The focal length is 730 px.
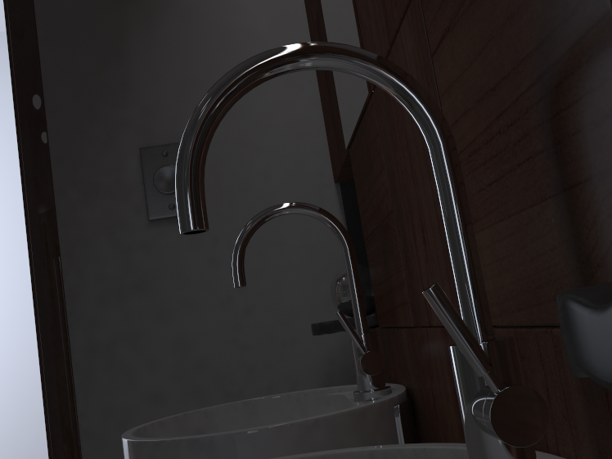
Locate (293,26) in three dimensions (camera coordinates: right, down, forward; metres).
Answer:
(-0.03, -0.46, 1.65)

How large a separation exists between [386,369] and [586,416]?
0.81 m

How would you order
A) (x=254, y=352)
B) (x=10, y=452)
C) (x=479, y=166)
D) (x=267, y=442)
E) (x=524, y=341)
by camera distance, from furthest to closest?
1. (x=10, y=452)
2. (x=254, y=352)
3. (x=267, y=442)
4. (x=479, y=166)
5. (x=524, y=341)

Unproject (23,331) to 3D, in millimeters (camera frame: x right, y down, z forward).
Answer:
(-1189, 430, 3076)

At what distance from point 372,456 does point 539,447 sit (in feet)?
0.49

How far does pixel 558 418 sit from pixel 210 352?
44.5 inches

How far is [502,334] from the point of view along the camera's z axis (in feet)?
1.88

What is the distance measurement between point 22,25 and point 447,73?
1297 millimetres

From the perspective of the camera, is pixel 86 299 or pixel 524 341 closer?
pixel 524 341

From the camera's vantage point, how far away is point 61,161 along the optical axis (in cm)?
158

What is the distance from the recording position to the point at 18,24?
1619 mm

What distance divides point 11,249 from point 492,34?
9.77 feet

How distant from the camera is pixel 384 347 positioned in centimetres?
123

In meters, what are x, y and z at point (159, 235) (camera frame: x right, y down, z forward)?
(-0.32, 0.01, 1.57)

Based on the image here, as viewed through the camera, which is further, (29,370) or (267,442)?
(29,370)

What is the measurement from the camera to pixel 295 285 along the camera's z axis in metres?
1.57

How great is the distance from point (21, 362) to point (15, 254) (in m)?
0.46

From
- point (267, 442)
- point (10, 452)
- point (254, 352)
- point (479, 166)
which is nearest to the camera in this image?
point (479, 166)

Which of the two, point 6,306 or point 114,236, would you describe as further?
point 6,306

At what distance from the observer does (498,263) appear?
56cm

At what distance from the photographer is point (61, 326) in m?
1.53

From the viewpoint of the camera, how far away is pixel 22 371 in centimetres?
305

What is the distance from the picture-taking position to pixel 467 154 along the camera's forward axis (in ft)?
1.94
